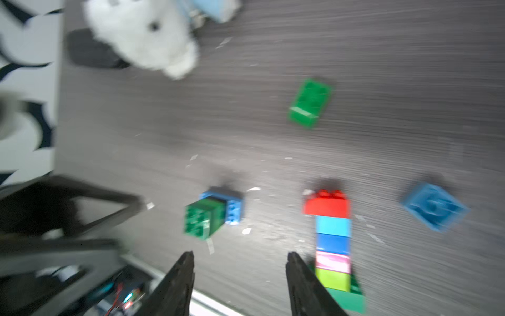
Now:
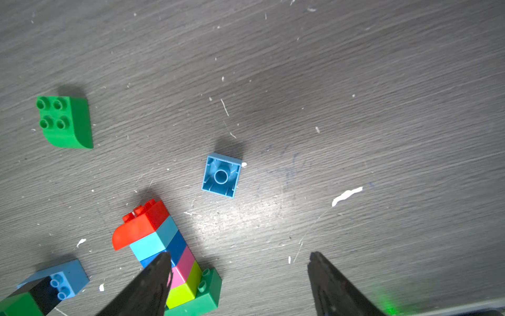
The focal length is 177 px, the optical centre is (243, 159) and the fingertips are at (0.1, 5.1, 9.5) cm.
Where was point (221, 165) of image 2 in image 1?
[438, 198]
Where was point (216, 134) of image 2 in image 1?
[428, 169]
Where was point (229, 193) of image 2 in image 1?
[432, 225]
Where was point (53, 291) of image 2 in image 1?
[224, 212]
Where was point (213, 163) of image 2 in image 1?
[434, 193]
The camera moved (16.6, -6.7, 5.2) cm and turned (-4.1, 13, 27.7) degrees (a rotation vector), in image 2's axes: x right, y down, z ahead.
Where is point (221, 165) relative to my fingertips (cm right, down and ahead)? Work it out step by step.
Match in image 1: (438, 198)
Lens distortion: small
Corrected for the turn = (438, 198) rotated by (4.1, -13, -27.7) degrees = (361, 110)
Parallax in x = 361 - 221 = 140 px
Pixels from centre = 361 - 243 = 118 px
Depth = (focal length * move right - pixels from centre * move ahead) / parallax = (177 * 16.6 - 118 * 5.2) / 140 = (2938.2 - 613.6) / 140 = 2324.6 / 140 = 16.6 cm
Right of the camera = (x - centre x) * depth / focal length = (221 - 243) * 16.6 / 177 = -2.1 cm
Down from the camera = (y - centre y) * depth / focal length = (165 - 159) * 16.6 / 177 = 0.6 cm
From the fingertips = (right, down, depth) - fingertips = (-2.1, 0.6, 16.6) - (0.1, 5.1, 9.5) = (-2.2, -4.5, 7.1) cm
Between the fingers? no
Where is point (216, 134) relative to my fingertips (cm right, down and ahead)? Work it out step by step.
Match in image 1: (428, 169)
Lens distortion: small
Corrected for the turn = (428, 169) rotated by (4.1, -13, -27.7) degrees = (346, 91)
Parallax in x = 346 - 216 = 130 px
Pixels from centre = 346 - 243 = 103 px
Depth = (focal length * move right - pixels from centre * move ahead) / parallax = (177 * 16.6 - 103 * 5.2) / 130 = (2938.2 - 535.6) / 130 = 2402.6 / 130 = 18.5 cm
Right of the camera ≈ -2.9 cm
Down from the camera ≈ -2.4 cm
From the fingertips = (right, down, depth) - fingertips = (-2.9, -2.4, 18.5) - (0.1, 5.1, 9.5) = (-3.0, -7.5, 9.0) cm
Between the fingers? no
